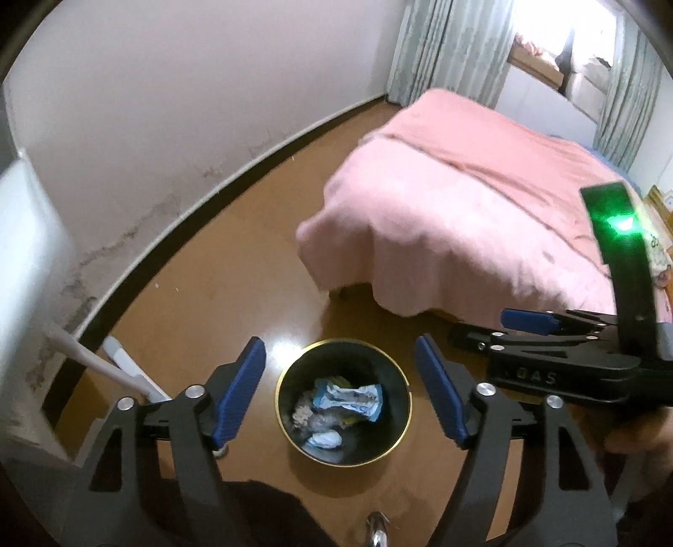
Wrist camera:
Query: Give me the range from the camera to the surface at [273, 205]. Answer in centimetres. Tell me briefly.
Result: 102.8 centimeters or so.
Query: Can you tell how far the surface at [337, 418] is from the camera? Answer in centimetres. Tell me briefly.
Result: About 53.8 centimeters from the camera.
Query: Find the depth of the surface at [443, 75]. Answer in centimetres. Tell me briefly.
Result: 173.8 centimeters.
